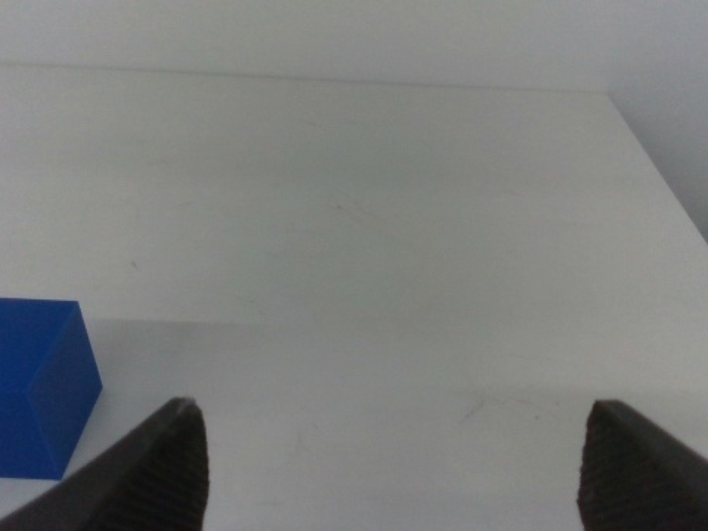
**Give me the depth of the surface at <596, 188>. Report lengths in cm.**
~47.6 cm

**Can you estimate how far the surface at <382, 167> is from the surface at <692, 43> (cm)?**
~31.7 cm

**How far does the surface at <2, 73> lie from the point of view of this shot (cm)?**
~59.6 cm

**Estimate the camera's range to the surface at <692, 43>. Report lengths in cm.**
~58.5 cm

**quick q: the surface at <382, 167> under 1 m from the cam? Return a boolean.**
true

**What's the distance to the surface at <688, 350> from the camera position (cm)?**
~33.9 cm

